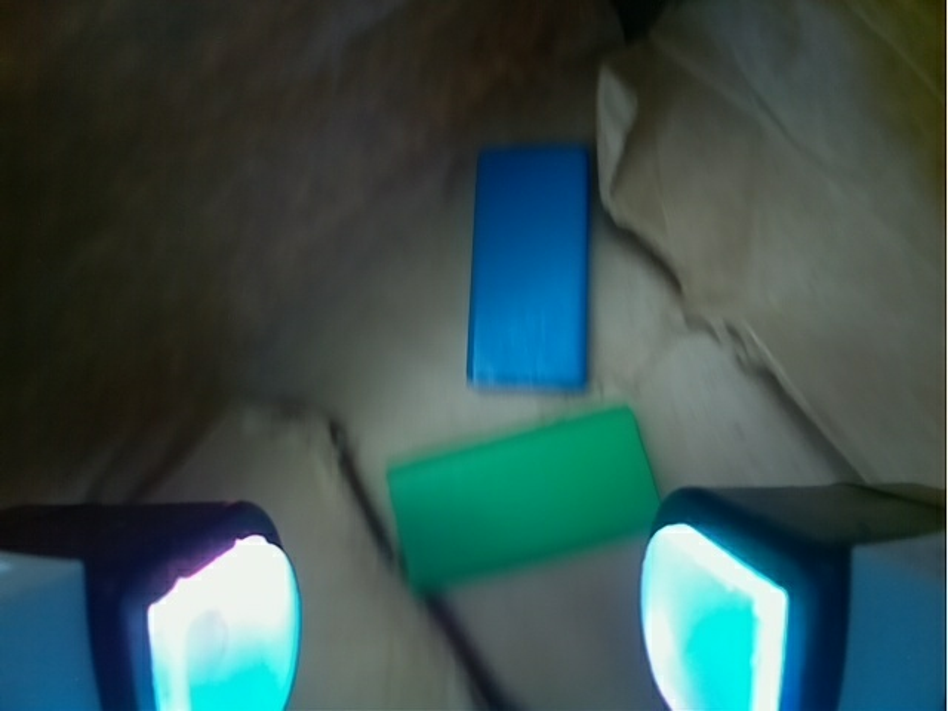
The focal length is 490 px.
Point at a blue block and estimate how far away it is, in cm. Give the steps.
Pixel: (528, 325)
Endpoints: (527, 387), (530, 147)
Span in pixels = sqrt((530 - 527)^2 + (387 - 147)^2) = 240 px
Actual span: about 6.3 cm
Distance from the camera = focal length * actual span / span in pixels = 490 * 6.3 / 240 = 12.9 cm
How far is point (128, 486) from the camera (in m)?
0.133
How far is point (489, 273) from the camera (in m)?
0.124
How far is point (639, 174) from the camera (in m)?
0.131
